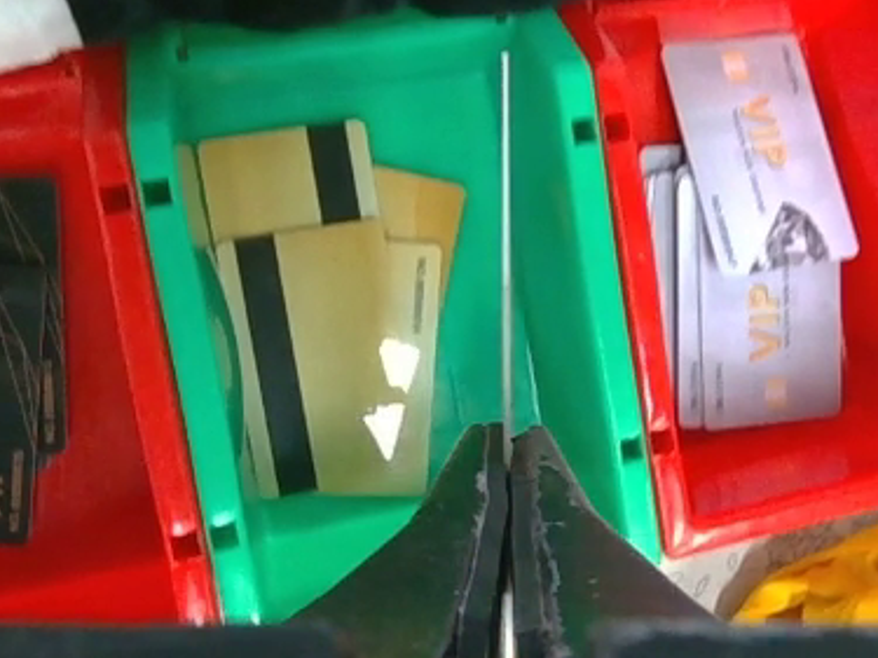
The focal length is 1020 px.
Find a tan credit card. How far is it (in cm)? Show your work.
Pixel: (289, 179)
Edges: (279, 128), (295, 228)
Size in the image = sqrt((295 - 279)^2 + (228 - 128)^2) = 101 px
Physical size: about 3.2 cm
Distance = focal length * physical size / size in the image = 1020 * 3.2 / 101 = 32.3 cm
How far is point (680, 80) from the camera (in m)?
0.353
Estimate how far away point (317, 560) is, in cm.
30.3
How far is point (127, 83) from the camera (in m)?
0.259
